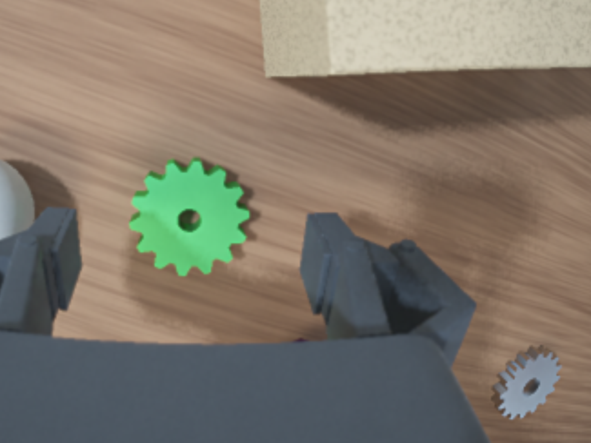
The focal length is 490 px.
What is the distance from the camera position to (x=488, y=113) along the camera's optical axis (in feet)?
0.671

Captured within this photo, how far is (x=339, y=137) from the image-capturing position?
192 mm

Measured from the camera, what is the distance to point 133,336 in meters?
0.197

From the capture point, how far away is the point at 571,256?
0.788 ft

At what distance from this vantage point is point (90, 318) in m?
0.191

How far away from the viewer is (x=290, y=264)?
7.97 inches

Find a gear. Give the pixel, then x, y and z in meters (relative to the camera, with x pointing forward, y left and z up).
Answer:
(182, 235), at (0.178, 0.041, -0.005)

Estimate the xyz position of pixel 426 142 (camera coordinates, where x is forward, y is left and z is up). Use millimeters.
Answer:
(201, -56, 32)

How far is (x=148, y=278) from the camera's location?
0.191m

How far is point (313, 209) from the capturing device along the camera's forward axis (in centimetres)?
19.8
